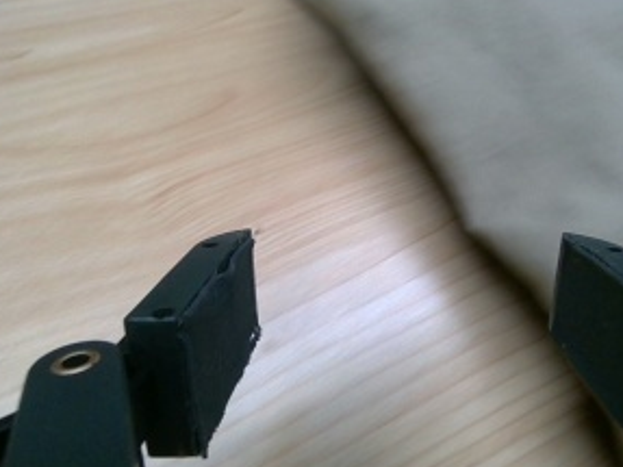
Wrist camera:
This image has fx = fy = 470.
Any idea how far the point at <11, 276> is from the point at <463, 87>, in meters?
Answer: Approximately 0.173 meters.
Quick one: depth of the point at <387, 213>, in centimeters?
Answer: Approximately 16.8 centimeters.
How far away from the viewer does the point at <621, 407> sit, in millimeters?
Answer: Approximately 72 millimeters.
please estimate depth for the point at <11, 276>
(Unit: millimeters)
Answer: Approximately 154 millimeters.
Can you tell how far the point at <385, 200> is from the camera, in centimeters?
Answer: Approximately 17.2 centimeters.
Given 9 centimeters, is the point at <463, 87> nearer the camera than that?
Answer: No.
